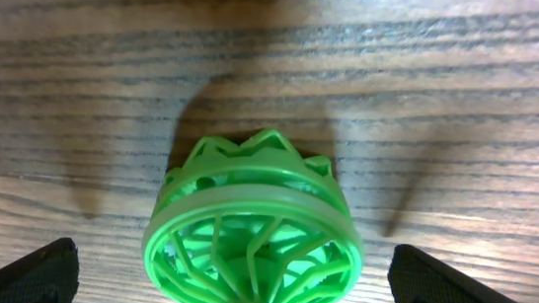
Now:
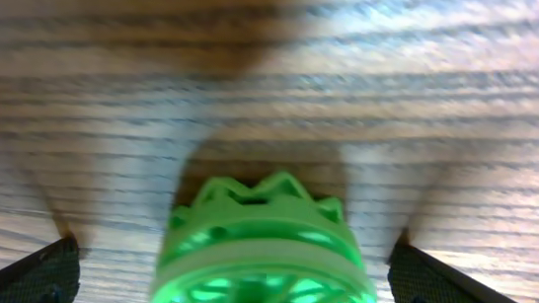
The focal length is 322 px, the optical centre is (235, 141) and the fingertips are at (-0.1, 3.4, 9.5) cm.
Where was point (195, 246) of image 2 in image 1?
[183, 196]
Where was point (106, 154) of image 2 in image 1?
[102, 116]
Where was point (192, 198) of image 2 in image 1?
[185, 159]
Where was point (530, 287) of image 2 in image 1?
[533, 252]
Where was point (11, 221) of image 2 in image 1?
[21, 187]
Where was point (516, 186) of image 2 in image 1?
[510, 139]
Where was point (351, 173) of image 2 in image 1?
[338, 130]
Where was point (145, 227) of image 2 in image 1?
[144, 191]
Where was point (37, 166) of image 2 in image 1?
[40, 130]
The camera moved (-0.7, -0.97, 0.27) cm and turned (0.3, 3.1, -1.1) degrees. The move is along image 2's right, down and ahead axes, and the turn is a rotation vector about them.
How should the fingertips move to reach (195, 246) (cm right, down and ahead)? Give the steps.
Match in image 1: (183, 196)
Lens distortion: small
With the camera's turn undone = (183, 196) rotated by (-0.3, -3.1, 1.1) degrees = (164, 197)
Parallax in y = 197 - 246 = -49 px
Pixels from centre = 197 - 141 = 56 px
Depth = (focal length * move down - pixels from centre * move ahead) / parallax = (322 * (-0.97) - 56 * 0.27) / (-49) = (-312.34 - 15.12) / (-49) = -327.46 / (-49) = 6.7 cm
Right of the camera = (x - centre x) * depth / focal length = (195 - 235) * 6.7 / 322 = -0.8 cm
Down from the camera = (y - centre y) * depth / focal length = (246 - 141) * 6.7 / 322 = 2.2 cm
From the fingertips = (right, down, depth) - fingertips = (-0.8, 2.2, 6.7) - (-0.1, 3.4, 9.5) = (-0.7, -1.2, -2.8) cm
Between the fingers? no
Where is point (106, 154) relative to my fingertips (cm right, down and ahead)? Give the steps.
Match in image 1: (102, 116)
Lens distortion: small
With the camera's turn undone = (102, 116) rotated by (-0.3, -3.1, 1.1) degrees = (82, 114)
Parallax in y = 114 - 154 = -40 px
Pixels from centre = 114 - 141 = -27 px
Depth = (focal length * move down - pixels from centre * move ahead) / parallax = (322 * (-0.97) - (-27) * 0.27) / (-40) = (-312.34 - (-7.29)) / (-40) = -305.05 / (-40) = 7.6 cm
Right of the camera = (x - centre x) * depth / focal length = (106 - 235) * 7.6 / 322 = -3.0 cm
Down from the camera = (y - centre y) * depth / focal length = (154 - 141) * 7.6 / 322 = 0.3 cm
From the fingertips = (right, down, depth) - fingertips = (-3.0, 0.3, 7.6) - (-0.1, 3.4, 9.5) = (-2.9, -3.1, -1.9) cm
Between the fingers? no
